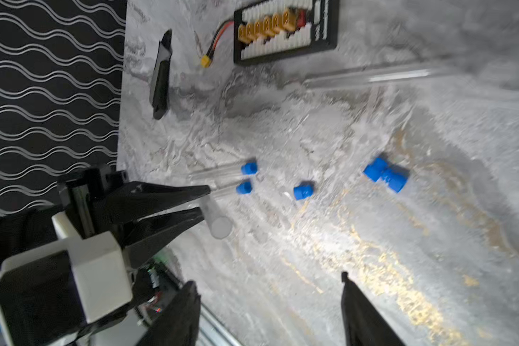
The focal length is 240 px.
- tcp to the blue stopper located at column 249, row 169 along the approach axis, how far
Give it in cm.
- 23.1 cm
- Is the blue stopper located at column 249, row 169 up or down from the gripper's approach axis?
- down
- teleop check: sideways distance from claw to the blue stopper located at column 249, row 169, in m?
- 0.036 m to the left
